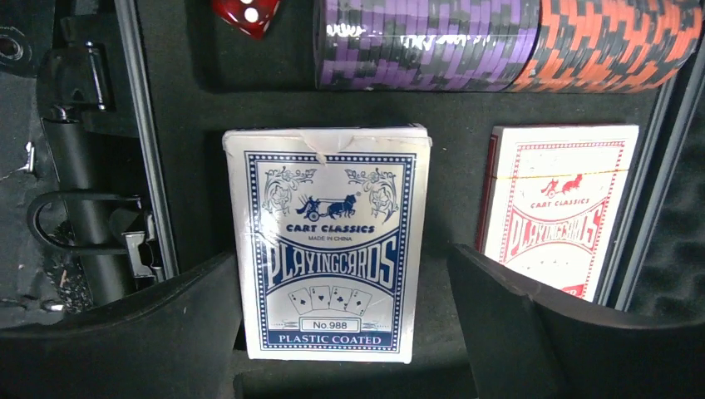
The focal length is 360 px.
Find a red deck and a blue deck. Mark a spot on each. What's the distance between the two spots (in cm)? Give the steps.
Red deck: at (556, 208), depth ≈ 15.2 cm
Blue deck: at (327, 242), depth ≈ 12.2 cm
Offset in the image plane ≈ 9.6 cm
Depth offset = 15.2 - 12.2 = 3.0 cm
Total distance = √(offset in the image plane² + depth offset²) = √(9.6² + 3.0²) = 10.1 cm
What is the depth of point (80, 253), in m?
0.15
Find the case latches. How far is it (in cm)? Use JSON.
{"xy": [84, 208], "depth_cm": 14.8}
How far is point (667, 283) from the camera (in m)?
0.19
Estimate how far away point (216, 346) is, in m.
0.11
